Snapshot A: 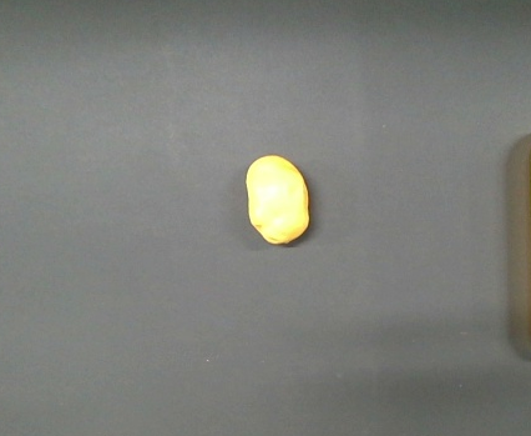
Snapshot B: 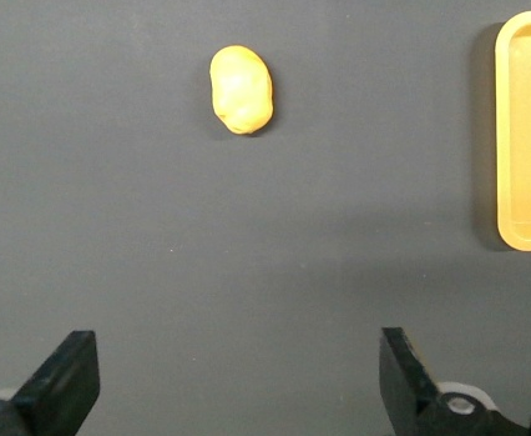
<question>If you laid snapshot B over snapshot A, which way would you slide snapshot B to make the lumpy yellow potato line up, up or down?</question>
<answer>Down.</answer>
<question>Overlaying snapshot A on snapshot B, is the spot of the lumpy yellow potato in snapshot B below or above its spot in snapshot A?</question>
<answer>Above.</answer>
